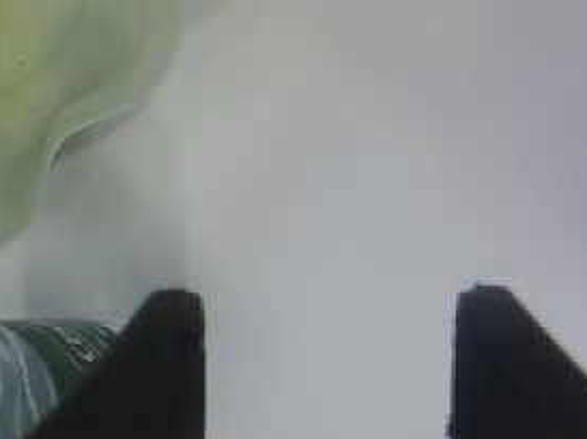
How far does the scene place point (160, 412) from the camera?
0.318 ft

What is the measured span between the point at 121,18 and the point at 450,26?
118 mm

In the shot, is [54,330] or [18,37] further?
[18,37]

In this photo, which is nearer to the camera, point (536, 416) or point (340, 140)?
point (536, 416)

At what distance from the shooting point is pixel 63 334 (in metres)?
0.313

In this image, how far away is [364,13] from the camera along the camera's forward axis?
0.348 m

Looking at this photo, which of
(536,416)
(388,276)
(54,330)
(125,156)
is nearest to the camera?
(536,416)

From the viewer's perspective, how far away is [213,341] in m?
0.356

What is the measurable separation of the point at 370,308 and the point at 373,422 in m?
0.034

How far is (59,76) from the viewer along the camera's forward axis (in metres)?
0.377

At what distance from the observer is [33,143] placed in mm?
373

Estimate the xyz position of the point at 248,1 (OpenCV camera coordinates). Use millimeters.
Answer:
(-16, -76, 362)

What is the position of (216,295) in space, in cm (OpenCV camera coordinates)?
(-2.6, 2.5, 35.7)

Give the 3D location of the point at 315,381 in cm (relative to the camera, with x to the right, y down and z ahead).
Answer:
(0.7, 5.1, 34.5)

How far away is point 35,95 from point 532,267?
184mm

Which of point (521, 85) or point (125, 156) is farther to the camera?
point (125, 156)

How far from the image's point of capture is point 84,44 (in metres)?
0.376

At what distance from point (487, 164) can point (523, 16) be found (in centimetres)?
4.9

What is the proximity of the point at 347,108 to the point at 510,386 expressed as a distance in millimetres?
257

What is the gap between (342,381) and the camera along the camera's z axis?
1.123ft

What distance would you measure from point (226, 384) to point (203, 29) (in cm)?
12.0

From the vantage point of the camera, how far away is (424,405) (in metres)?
0.334

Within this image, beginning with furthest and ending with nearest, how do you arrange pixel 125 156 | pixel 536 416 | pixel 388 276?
1. pixel 125 156
2. pixel 388 276
3. pixel 536 416
